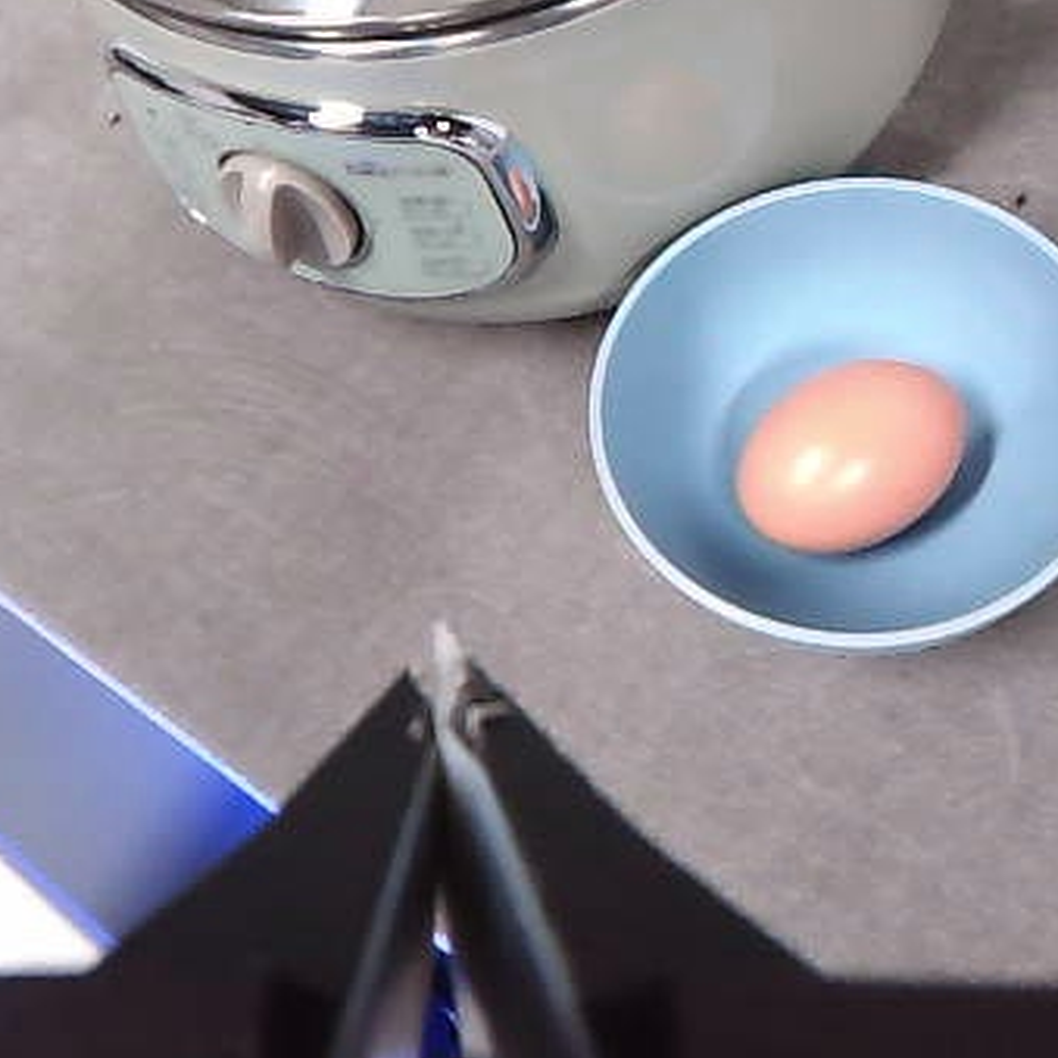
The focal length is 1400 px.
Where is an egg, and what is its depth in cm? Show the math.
Pixel: (847, 463)
Endpoints: (743, 510), (960, 402)
Apparent size = sqrt((960 - 743)**2 + (510 - 402)**2) = 242 px
True size ~ 5.8 cm
Distance = focal length * true size / apparent size = 1400 * 5.8 / 242 = 33.6 cm
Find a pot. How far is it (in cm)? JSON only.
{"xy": [488, 4], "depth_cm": 29.1}
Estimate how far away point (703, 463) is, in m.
0.37
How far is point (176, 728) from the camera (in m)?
0.40
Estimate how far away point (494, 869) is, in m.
0.10
